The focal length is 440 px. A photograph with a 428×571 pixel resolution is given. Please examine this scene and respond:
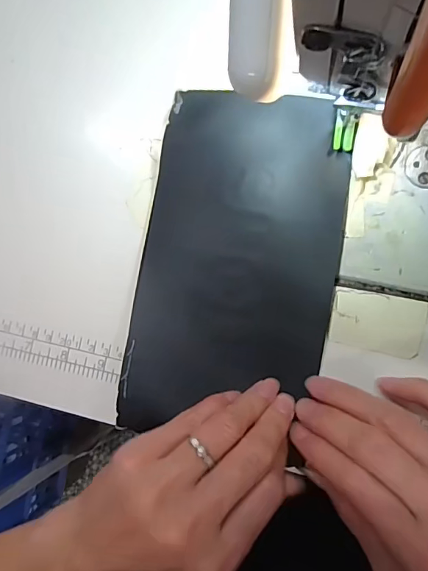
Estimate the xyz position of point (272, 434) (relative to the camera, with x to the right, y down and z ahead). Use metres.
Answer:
(0.029, 0.073, 0.217)

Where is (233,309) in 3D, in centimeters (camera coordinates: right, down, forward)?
(1.1, 1.4, 25.9)

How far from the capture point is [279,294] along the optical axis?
0.257 meters

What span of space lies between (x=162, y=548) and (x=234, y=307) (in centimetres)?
12.6

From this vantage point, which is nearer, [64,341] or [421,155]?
[421,155]

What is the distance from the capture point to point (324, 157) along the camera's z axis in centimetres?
25.5

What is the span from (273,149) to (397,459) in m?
0.175

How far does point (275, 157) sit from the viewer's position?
25.8 cm

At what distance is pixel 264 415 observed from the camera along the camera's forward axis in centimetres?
23.1

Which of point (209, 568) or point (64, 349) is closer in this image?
point (209, 568)

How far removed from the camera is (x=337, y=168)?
0.254m

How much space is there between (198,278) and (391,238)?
0.112 metres

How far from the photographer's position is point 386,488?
19.6cm

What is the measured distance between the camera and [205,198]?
25.8 cm

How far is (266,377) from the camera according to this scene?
25.4 cm

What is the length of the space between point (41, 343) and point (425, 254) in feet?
0.776

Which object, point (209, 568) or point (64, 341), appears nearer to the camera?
point (209, 568)

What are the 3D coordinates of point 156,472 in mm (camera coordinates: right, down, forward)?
(-26, 83, 196)

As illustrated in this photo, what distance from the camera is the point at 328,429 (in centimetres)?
22.1

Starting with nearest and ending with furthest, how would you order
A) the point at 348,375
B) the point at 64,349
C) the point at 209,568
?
the point at 209,568 → the point at 348,375 → the point at 64,349

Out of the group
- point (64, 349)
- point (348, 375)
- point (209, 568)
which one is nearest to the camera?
point (209, 568)

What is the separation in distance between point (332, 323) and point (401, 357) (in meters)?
0.041

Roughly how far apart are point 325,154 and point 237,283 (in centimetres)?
9.0
